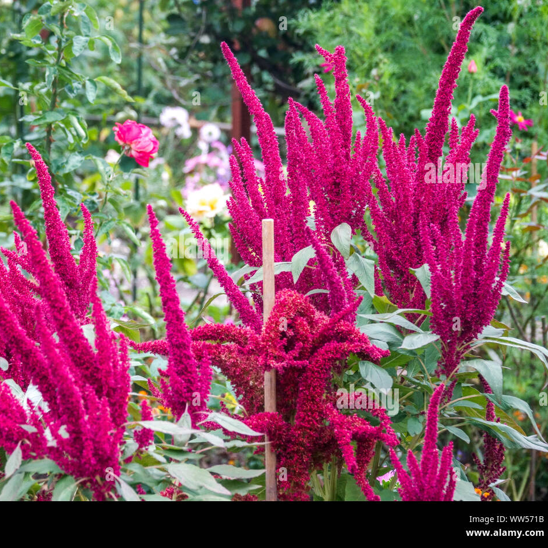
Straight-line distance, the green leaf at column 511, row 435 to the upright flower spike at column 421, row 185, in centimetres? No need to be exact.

39

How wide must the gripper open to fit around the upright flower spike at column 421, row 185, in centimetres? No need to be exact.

14

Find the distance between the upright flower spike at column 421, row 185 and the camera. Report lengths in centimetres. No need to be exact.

152

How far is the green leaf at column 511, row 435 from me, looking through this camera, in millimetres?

1518

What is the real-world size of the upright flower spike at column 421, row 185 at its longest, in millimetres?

460

